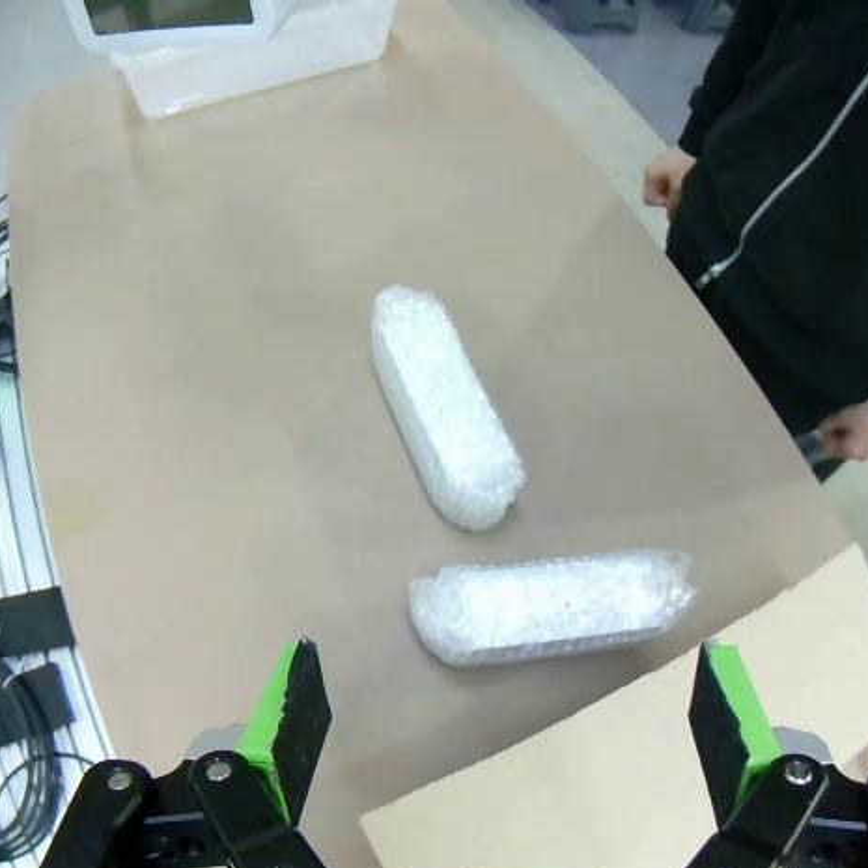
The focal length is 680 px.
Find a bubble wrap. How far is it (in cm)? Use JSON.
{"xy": [465, 458], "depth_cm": 42.9}
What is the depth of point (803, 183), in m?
0.508
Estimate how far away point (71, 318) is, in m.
0.522
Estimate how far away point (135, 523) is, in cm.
46.1
